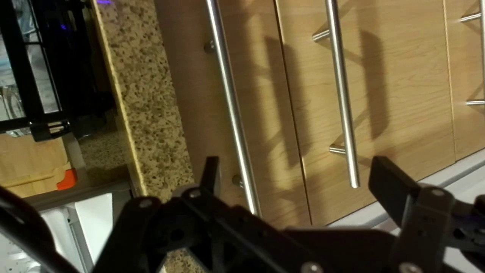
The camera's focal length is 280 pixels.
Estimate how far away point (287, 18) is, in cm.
28.8
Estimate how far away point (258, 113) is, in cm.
28.0
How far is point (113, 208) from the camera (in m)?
0.635
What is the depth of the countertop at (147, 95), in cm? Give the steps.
True span ≈ 4.1 cm
Edges: (116, 103), (173, 90)
Span in pixels = sqrt((173 - 116)^2 + (103 - 90)^2) = 58 px
Depth = focal length * true span / span in pixels = 280 * 4.1 / 58 = 19.8 cm
